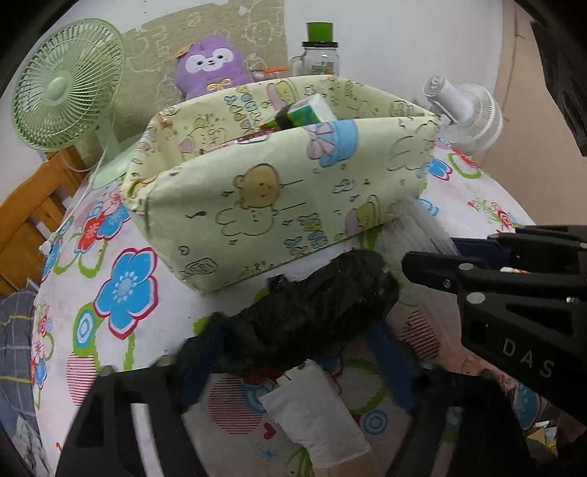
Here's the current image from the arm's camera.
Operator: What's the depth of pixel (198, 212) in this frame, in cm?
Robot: 9.0
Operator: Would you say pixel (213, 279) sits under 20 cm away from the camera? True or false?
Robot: true
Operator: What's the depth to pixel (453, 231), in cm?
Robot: 17.5
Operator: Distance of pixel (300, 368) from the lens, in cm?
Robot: 10.4
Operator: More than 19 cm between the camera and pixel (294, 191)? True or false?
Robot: false
